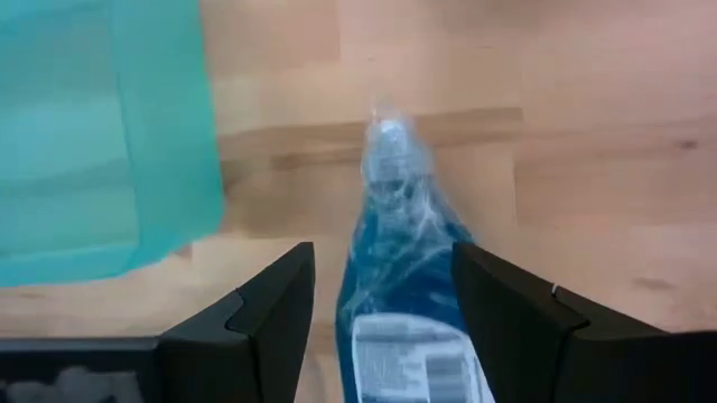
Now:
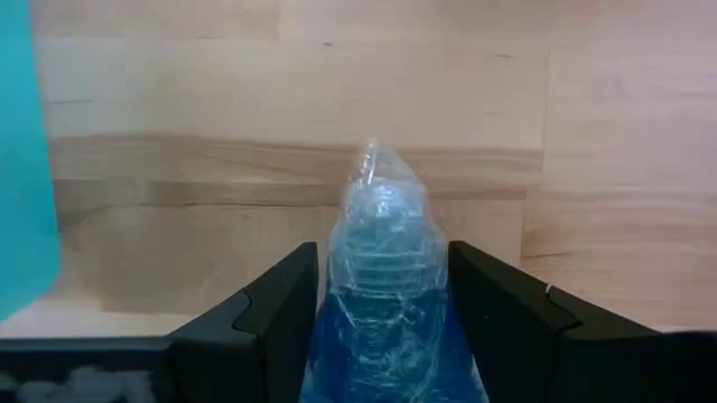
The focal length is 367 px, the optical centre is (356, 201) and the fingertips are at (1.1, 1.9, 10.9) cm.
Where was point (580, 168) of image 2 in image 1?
[550, 116]
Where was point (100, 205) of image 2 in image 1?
[247, 173]
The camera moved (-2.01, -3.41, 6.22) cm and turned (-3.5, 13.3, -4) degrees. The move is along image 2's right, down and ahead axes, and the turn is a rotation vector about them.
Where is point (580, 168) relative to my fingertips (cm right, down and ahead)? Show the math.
In image 1: (550, 116)
Lens distortion: small
Without the rotation = (550, 116) rotated by (3.5, -13.3, 4) degrees = (459, 111)
Shift in x = 459 - 580 = -121 px
Pixels from centre = 459 - 356 = 103 px
Depth = (focal length * move right - pixels from centre * move ahead) / shift = (367 * (-2.01) - 103 * 6.22) / (-121) = (-737.67 - 640.66) / (-121) = -1378.33 / (-121) = 11.4 cm
Right of the camera = (x - centre x) * depth / focal length = (580 - 356) * 11.4 / 367 = 7.0 cm
Down from the camera = (y - centre y) * depth / focal length = (168 - 201) * 11.4 / 367 = -1.0 cm
Offset = (right, down, depth) - fingertips = (7.0, -1.0, 11.4) - (1.1, 1.9, 10.9) = (5.9, -2.9, 0.5) cm
Between the fingers? no
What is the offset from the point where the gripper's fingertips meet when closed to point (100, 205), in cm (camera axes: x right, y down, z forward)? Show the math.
In image 1: (247, 173)
Lens distortion: small
Without the rotation = (247, 173) rotated by (3.5, -13.3, 4) degrees = (148, 134)
Shift in y = 134 - 205 = -71 px
Pixels from centre = 134 - 201 = -67 px
Depth = (focal length * move down - pixels from centre * move ahead) / shift = (367 * (-3.41) - (-67) * 6.22) / (-71) = (-1251.47 - (-416.74)) / (-71) = -834.73 / (-71) = 11.8 cm
Right of the camera = (x - centre x) * depth / focal length = (100 - 356) * 11.8 / 367 = -8.2 cm
Down from the camera = (y - centre y) * depth / focal length = (205 - 201) * 11.8 / 367 = 0.1 cm
Offset = (right, down, depth) - fingertips = (-8.2, 0.1, 11.8) - (1.1, 1.9, 10.9) = (-9.3, -1.8, 0.9) cm
Between the fingers? no
